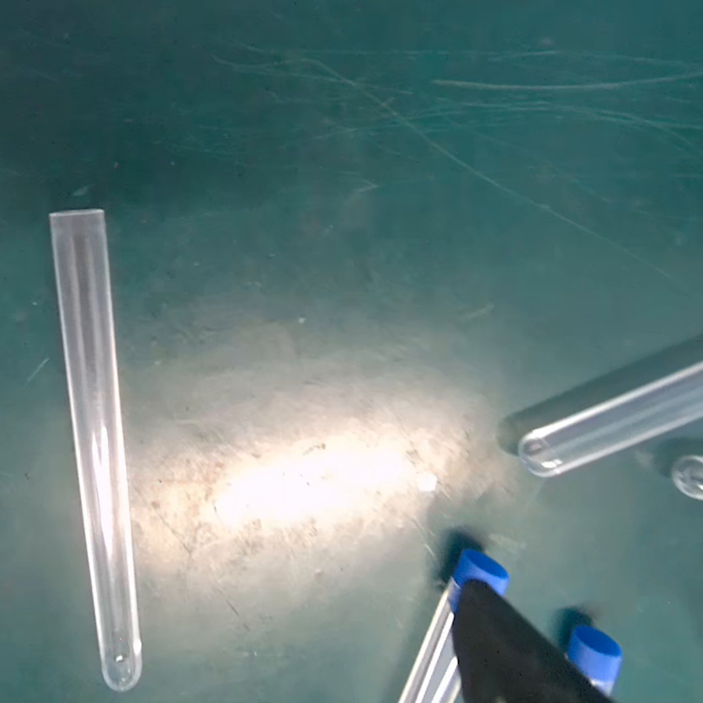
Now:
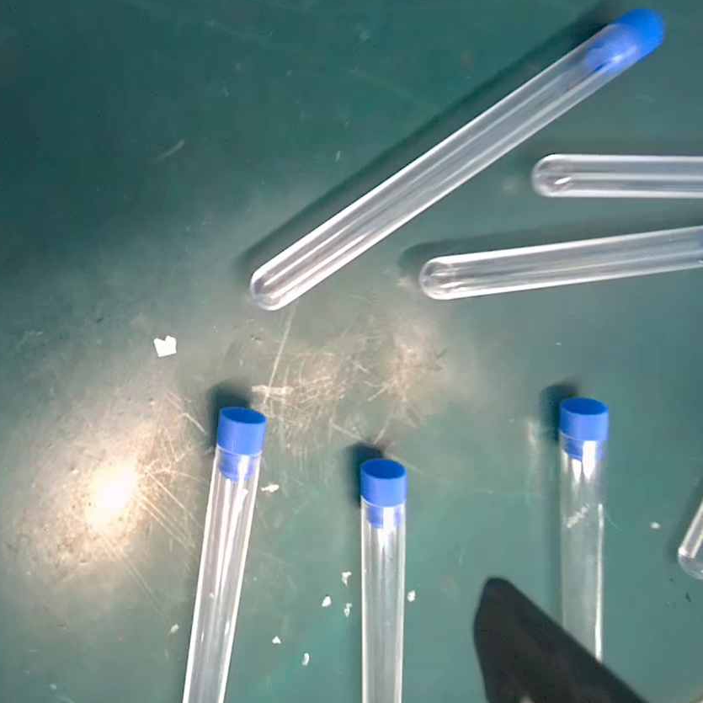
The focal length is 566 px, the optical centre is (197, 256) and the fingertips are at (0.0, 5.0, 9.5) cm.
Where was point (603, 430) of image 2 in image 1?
out of view
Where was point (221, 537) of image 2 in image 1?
[426, 662]
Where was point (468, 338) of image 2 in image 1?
[698, 533]
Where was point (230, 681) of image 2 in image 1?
out of view
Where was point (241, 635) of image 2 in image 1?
out of view
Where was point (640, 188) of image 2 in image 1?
out of view
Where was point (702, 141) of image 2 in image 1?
out of view
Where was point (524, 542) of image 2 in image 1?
out of view
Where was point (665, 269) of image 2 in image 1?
out of view
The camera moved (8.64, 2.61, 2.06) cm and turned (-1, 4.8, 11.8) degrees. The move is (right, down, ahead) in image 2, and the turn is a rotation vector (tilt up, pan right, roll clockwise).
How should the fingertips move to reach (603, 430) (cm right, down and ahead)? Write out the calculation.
In image 1: out of view, so can't triangulate
Estimated depth ≈ 21.9 cm
Right of the camera ≈ 15.8 cm
Down from the camera ≈ 6.3 cm
Offset = (right, down, depth) − fingertips = (15.8, 6.3, 21.9) − (0.0, 5.0, 9.5) = (15.8, 1.3, 12.4) cm
Would closing now pinch that exact spot? no
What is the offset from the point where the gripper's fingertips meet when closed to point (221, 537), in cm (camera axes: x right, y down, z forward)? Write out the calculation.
In image 1: (426, 662)
Lens distortion: small
Without the rotation = (426, 662) rotated by (1, -4.8, -11.8) degrees = (443, 586)
Disparity in x = 443 − 221 = 222 px
Pixels from centre = 443 − 197 = 246 px
Depth = (focal length × move right − pixels from centre × move ahead) ÷ disparity = (566 × 8.64 − 246 × 2.06) ÷ 222 = (4890.24 − 506.76) ÷ 222 = 4383.48 ÷ 222 = 19.7 cm
Right of the camera ≈ 0.9 cm
Down from the camera ≈ 9.1 cm
Offset = (right, down, depth) − fingertips = (0.9, 9.1, 19.7) − (0.0, 5.0, 9.5) = (0.9, 4.1, 10.2) cm
Would closing now pinch that exact spot? no
